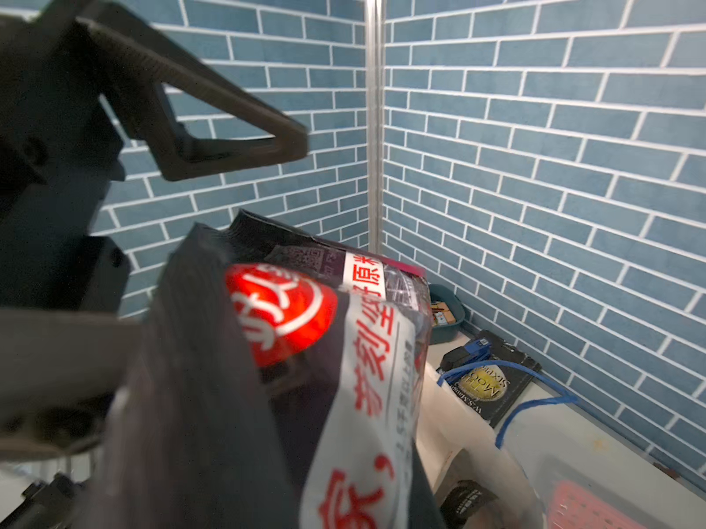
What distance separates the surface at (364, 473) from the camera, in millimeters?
60
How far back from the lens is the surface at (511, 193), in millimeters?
568
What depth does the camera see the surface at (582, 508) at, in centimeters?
36.9
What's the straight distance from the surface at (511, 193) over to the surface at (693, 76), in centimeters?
27.3
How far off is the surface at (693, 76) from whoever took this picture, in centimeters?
33.3
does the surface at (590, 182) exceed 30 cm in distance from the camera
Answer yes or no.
Yes
